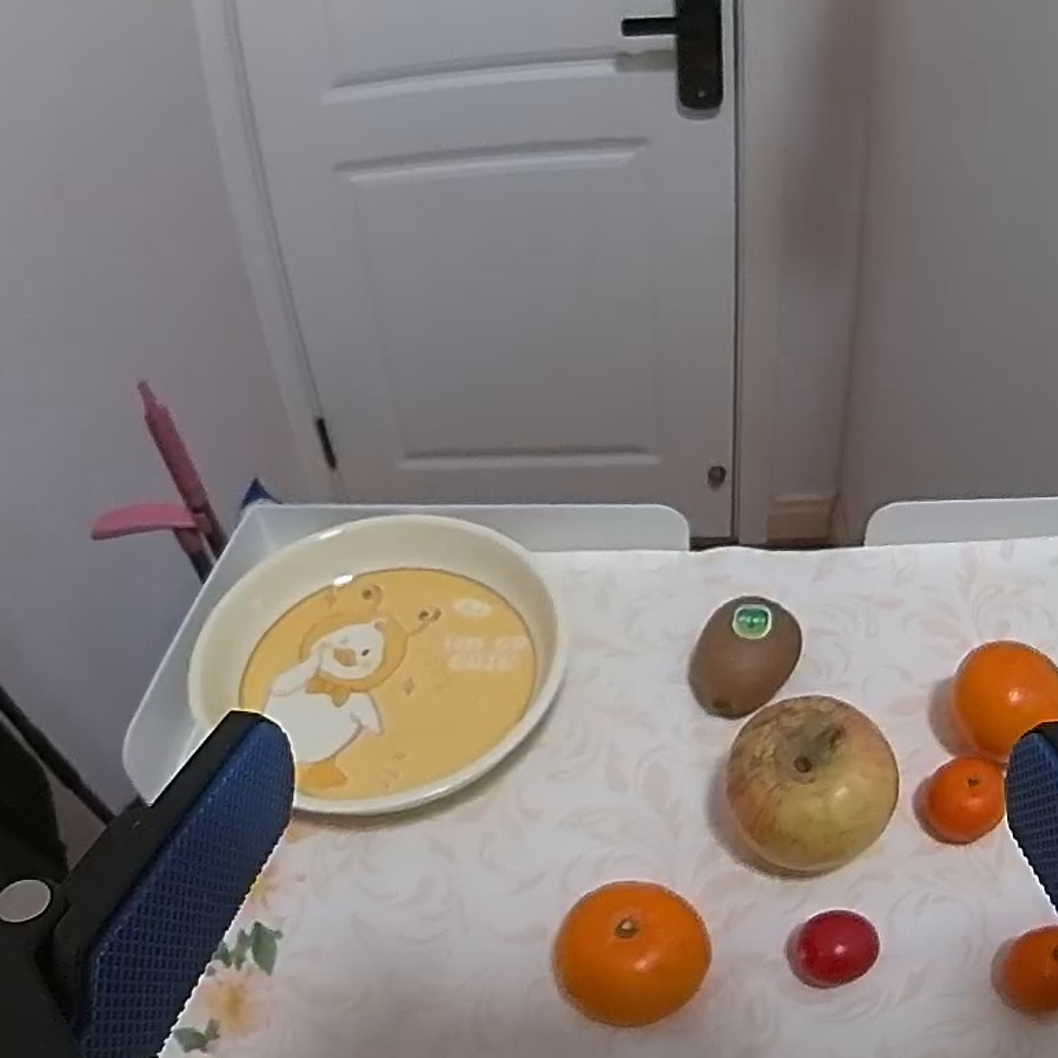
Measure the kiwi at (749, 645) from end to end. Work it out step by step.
Real size ≈ 6.1 cm
Endpoints: (715, 714), (772, 600)
Size in pixels = √((772 − 715)² + (714 − 600)²) = 127 px
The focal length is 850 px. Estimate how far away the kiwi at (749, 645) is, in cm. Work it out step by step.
Depth = focal length × real size / size in pixels = 850 × 6.1 / 127 = 40.8 cm
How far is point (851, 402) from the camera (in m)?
1.380
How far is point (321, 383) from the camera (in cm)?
139.5
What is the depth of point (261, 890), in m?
0.311
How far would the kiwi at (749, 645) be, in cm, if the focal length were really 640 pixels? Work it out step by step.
Depth = focal length × real size / size in pixels = 640 × 6.1 / 127 = 30.7 cm
